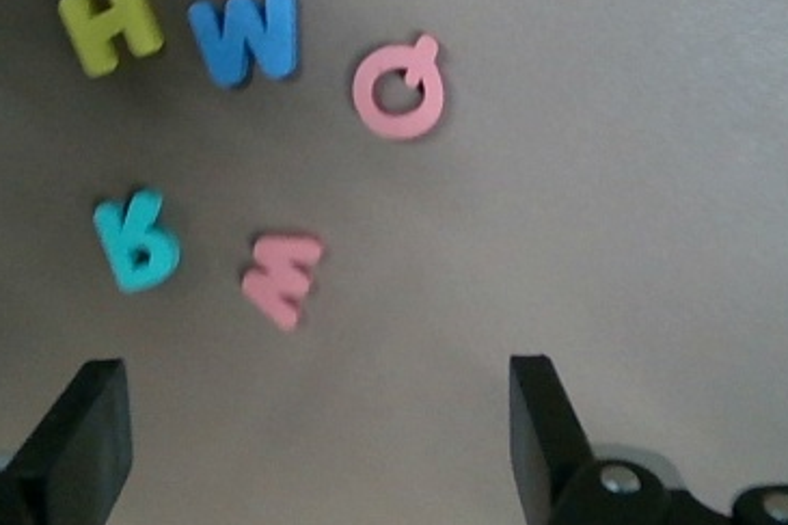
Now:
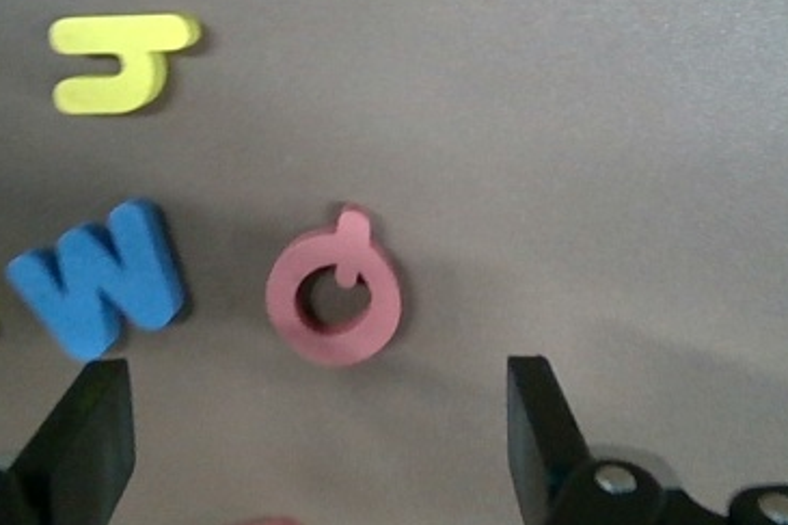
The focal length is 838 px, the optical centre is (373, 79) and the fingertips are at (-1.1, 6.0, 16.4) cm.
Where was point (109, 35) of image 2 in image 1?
out of view
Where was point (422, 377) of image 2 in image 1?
[440, 164]
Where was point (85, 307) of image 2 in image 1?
[232, 49]
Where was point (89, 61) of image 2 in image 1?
out of view
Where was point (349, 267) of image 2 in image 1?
[415, 73]
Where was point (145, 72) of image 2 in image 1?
out of view
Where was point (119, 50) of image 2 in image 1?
out of view
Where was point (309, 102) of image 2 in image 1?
out of view
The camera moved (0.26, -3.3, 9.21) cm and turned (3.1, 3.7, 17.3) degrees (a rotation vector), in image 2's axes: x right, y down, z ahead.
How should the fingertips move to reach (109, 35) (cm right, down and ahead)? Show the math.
Same point in image 1: out of view, so can't triangulate
Depth by eye ≈ 19.6 cm
Right of the camera = (x - centre x) * depth / focal length = (109 - 373) * 19.6 / 838 = -6.2 cm
Down from the camera = (y - centre y) * depth / focal length = (35 - 79) * 19.6 / 838 = -1.0 cm
Offset = (right, down, depth) - fingertips = (-6.2, -1.0, 19.6) - (-1.1, 6.0, 16.4) = (-5.1, -7.0, 3.2) cm
Is that point where the fingertips would close? no
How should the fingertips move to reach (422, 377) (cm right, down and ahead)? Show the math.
Same point in image 1: (440, 164)
Lens distortion: small
With the camera's turn undone = (440, 164) rotated by (-3.1, -3.7, -17.3) degrees = (416, 193)
Shift in y = 193 - 377 = -184 px
Pixels from centre = 193 - 79 = 114 px
Depth = (focal length * move down - pixels from centre * move ahead) / shift = (838 * (-3.3) - 114 * 9.21) / (-184) = (-2765.4 - 1049.94) / (-184) = -3815.34 / (-184) = 20.7 cm
Right of the camera = (x - centre x) * depth / focal length = (422 - 373) * 20.7 / 838 = 1.2 cm
Down from the camera = (y - centre y) * depth / focal length = (377 - 79) * 20.7 / 838 = 7.4 cm
Offset = (right, down, depth) - fingertips = (1.2, 7.4, 20.7) - (-1.1, 6.0, 16.4) = (2.3, 1.4, 4.3) cm
Is that point where the fingertips would close? no
